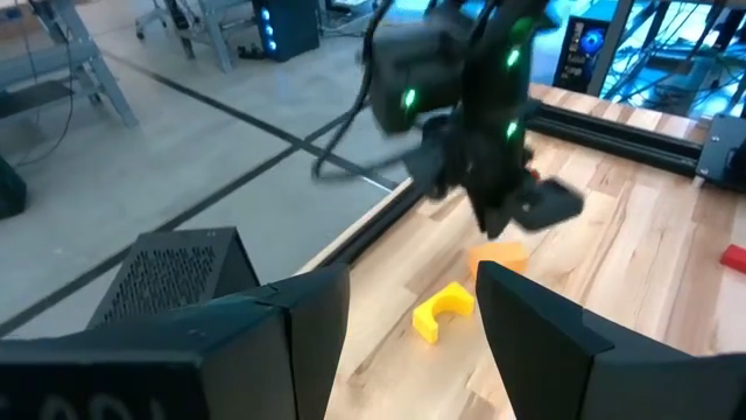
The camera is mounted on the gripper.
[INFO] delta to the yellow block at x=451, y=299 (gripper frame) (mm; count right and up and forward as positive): +70, -170, +255
